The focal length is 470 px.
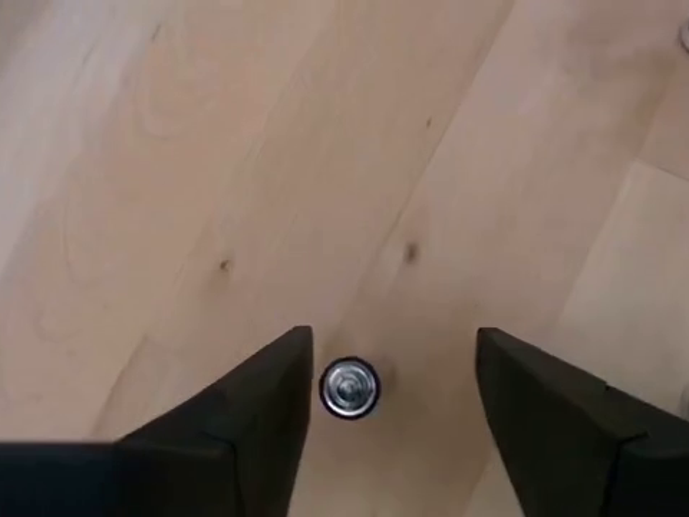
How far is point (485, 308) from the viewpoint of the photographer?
0.388 feet

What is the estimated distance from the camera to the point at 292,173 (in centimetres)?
13.3

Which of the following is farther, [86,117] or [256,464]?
[86,117]

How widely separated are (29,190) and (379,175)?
4.23 inches

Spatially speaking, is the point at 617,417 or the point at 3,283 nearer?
the point at 617,417

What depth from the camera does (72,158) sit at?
0.144 metres

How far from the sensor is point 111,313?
13.3cm

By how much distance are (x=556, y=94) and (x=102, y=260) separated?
13.7 cm

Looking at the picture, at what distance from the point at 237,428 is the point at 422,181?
87 millimetres

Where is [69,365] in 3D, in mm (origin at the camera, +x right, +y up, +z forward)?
(-77, -30, 132)

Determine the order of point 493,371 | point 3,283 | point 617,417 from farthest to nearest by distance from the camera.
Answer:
point 3,283
point 493,371
point 617,417

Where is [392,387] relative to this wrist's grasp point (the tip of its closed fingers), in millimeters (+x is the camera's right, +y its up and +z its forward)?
(-2, -13, 9)

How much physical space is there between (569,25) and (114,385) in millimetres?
162

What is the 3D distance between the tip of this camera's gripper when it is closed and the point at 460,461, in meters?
0.033

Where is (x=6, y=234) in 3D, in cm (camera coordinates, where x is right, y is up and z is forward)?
(-10.2, 0.7, 14.3)

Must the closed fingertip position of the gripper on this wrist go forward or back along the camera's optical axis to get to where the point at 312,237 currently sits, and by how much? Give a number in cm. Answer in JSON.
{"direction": "forward", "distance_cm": 2.0}

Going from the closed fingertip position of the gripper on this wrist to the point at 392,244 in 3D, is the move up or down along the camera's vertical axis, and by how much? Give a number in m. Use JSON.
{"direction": "up", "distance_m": 0.024}

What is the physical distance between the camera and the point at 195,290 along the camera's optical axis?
131 mm

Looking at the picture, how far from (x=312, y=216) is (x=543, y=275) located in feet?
0.208

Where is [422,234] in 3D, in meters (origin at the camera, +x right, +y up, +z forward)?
(0.021, 0.006, 0.124)

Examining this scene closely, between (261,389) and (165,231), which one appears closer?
(261,389)

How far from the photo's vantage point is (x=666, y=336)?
0.362ft

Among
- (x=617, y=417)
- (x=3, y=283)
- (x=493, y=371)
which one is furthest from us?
(x=3, y=283)

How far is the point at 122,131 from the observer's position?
0.144m

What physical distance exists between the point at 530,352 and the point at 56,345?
0.127 m

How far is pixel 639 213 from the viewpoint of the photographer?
4.59 inches

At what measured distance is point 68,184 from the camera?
0.469ft
